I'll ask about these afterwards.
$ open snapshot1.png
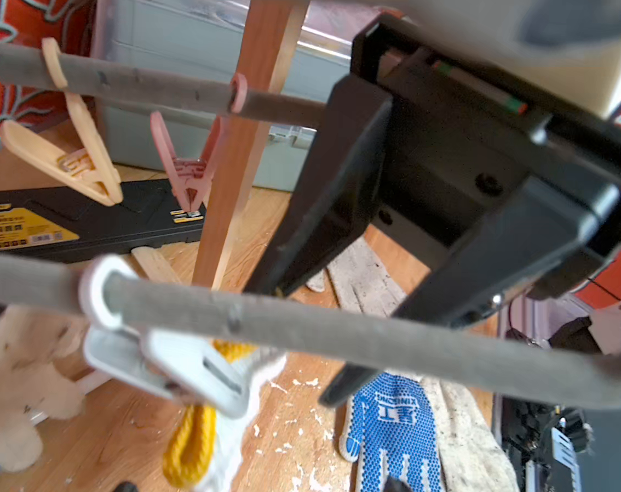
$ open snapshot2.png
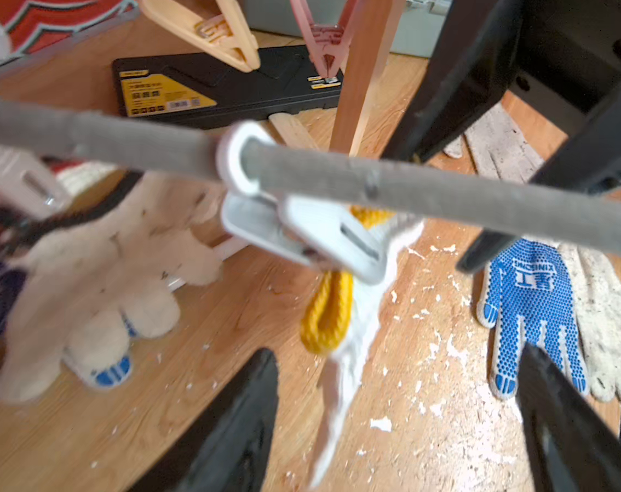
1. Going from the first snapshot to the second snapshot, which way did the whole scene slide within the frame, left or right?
Right
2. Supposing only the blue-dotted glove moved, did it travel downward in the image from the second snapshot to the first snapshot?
Yes
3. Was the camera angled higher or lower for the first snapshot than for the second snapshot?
Higher
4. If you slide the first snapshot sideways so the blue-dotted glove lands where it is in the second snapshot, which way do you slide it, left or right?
Right
